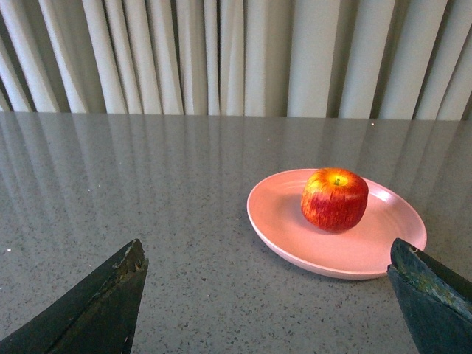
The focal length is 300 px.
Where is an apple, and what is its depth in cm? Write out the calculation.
Position in the image: (335, 195)
Edges: (304, 189), (364, 209)
Span in the image = sqrt((364 - 304)^2 + (209 - 189)^2) = 63 px
Real span: about 6.6 cm
Depth = focal length * real span / span in the image = 300 * 6.6 / 63 = 31.4 cm
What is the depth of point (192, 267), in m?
0.295
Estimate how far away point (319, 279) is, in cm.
28.3
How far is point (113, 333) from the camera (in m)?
0.079
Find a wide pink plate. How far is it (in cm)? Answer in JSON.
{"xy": [356, 254], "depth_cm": 31.0}
